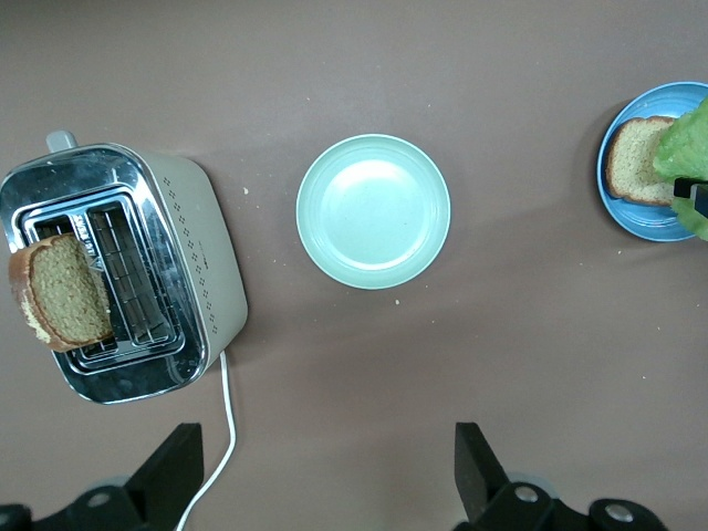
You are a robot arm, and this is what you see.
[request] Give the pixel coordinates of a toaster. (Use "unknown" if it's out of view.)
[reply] [205, 254]
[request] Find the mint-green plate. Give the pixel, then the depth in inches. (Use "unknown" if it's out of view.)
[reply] [373, 211], 22.3 inches
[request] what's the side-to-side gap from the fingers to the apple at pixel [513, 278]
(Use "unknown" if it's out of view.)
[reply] unknown
